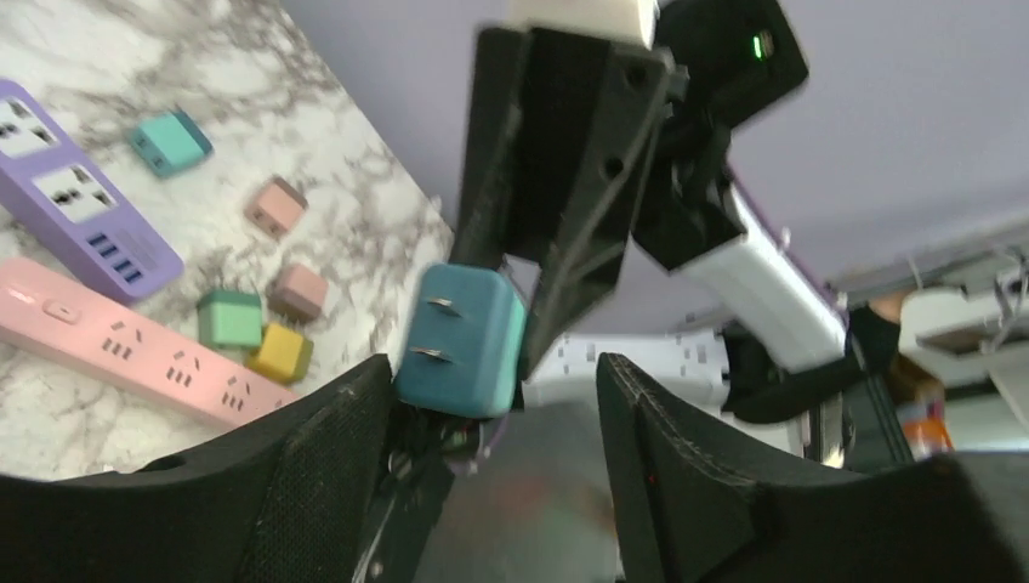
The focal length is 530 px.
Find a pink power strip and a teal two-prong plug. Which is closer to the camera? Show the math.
Pink power strip: pixel (62, 322), depth ≈ 32.4 cm
Teal two-prong plug: pixel (455, 379), depth ≈ 14.1 cm
Compare the depths: 14.1 < 32.4
Answer: teal two-prong plug
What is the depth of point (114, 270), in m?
0.356
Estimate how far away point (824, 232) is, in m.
0.697
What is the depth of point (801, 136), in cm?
62.9
